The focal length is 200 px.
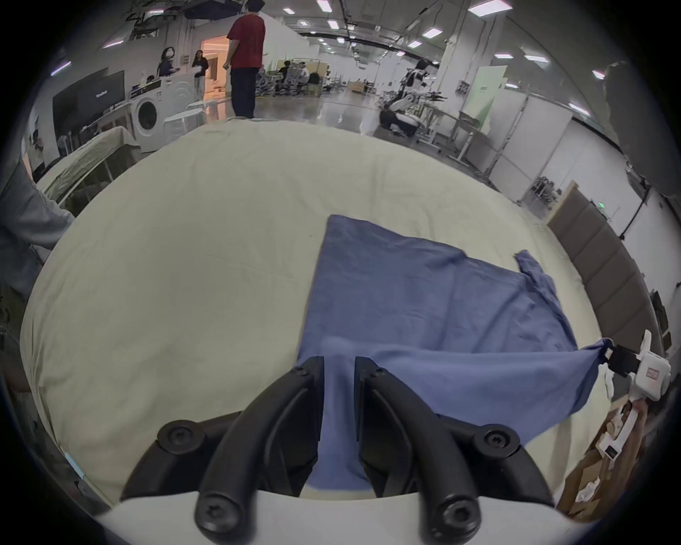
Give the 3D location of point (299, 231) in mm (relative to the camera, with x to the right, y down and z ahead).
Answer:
(-58, -60, 280)

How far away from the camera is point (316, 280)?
23.4 cm

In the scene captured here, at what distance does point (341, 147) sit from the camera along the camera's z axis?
54.8cm

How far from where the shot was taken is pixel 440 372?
0.175m

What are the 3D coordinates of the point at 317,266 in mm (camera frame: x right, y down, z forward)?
(-28, -9, 247)

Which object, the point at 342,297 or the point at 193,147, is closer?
the point at 342,297

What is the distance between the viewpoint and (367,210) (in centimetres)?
34.6

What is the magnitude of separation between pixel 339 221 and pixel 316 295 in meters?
0.138

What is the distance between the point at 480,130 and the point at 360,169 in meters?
3.561

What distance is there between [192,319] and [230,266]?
79 millimetres

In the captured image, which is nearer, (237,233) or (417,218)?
(237,233)

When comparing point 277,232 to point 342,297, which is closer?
point 342,297

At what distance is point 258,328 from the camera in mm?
186

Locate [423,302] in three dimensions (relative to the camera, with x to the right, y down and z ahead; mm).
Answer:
(106, 37, 243)

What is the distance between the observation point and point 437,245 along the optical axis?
0.325m

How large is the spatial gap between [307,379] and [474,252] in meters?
0.407

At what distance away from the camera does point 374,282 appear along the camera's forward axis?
0.248m

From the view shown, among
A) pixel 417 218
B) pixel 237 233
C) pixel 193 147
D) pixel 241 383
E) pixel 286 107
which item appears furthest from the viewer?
pixel 286 107

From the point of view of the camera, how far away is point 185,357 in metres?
0.147

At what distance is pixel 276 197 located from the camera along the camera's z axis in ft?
1.052

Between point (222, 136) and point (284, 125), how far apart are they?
253 mm

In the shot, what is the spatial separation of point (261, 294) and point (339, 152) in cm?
48.3

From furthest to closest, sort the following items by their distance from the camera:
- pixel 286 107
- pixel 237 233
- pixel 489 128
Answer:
1. pixel 286 107
2. pixel 489 128
3. pixel 237 233
